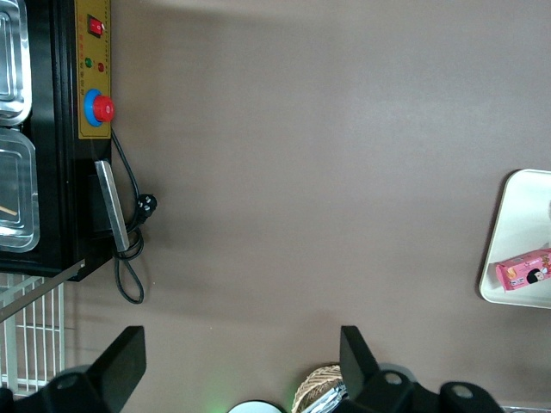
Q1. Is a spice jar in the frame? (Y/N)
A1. N

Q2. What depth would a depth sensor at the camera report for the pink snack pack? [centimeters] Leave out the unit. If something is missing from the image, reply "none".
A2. 58.3

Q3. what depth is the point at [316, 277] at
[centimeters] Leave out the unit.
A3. 64.6

